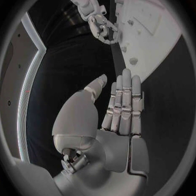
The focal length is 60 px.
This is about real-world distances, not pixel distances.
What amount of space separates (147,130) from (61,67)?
53.23 inches

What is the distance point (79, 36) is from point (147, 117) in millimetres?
2228

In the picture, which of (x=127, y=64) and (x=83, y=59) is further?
(x=83, y=59)

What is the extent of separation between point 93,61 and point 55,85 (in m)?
0.738

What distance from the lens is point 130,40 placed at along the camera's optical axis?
15.7 cm

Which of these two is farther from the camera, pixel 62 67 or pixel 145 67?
pixel 62 67

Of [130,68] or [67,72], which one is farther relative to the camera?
[67,72]

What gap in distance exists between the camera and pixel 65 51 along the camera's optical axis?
1156 mm

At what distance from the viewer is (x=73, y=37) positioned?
4.621ft

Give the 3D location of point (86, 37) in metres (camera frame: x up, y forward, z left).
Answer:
(1.417, 1.326, 0.355)

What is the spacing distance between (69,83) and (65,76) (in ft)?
0.610

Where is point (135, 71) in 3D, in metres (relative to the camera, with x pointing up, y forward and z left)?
(0.072, 0.166, -0.130)

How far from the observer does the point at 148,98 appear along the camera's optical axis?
119mm

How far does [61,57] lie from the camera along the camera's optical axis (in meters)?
1.099

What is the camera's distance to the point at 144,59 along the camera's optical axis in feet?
0.376

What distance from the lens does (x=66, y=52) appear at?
114.6 centimetres

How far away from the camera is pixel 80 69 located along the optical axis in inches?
35.60
